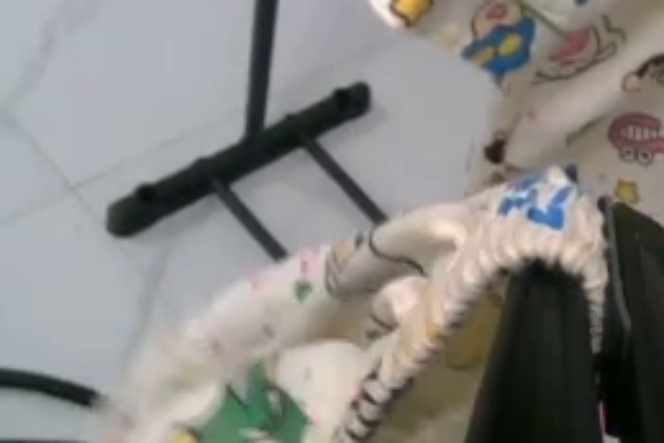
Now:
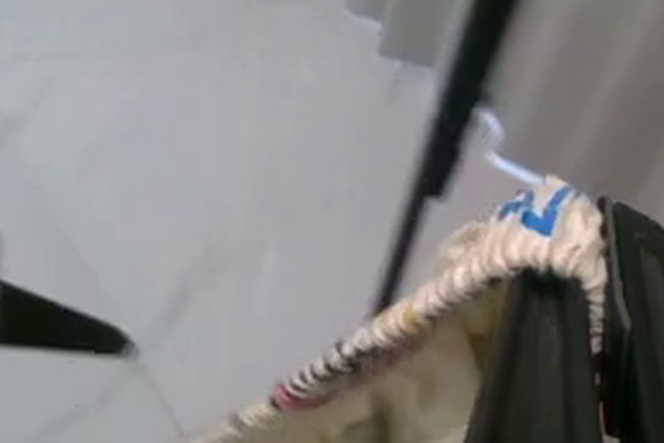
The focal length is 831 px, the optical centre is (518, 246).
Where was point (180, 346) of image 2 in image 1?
[52, 98]
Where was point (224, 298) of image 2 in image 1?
[95, 44]
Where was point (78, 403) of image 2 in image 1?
out of view
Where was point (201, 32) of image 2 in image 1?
out of view
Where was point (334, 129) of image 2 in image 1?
out of view
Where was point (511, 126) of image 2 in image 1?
out of view
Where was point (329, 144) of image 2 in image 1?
out of view
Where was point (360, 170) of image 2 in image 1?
out of view
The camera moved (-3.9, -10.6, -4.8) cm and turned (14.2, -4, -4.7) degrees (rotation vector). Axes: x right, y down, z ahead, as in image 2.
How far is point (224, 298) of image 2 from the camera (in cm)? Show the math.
In image 1: (95, 44)
Lens distortion: small
Corrected for the turn = (95, 44) rotated by (-14.2, 4, 4.7) degrees = (186, 227)
Parallax in y = 227 - 298 = -71 px
Pixels from centre = 227 - 246 = -19 px
Depth = (focal length * move down - pixels from centre * move ahead) / parallax = (831 * (-10.6) - (-19) * (-4.8)) / (-71) = (-8808.6 - 91.2) / (-71) = -8899.8 / (-71) = 125.3 cm
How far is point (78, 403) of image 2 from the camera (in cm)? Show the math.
In image 1: out of view, so can't triangulate
Depth by eye: about 105.5 cm
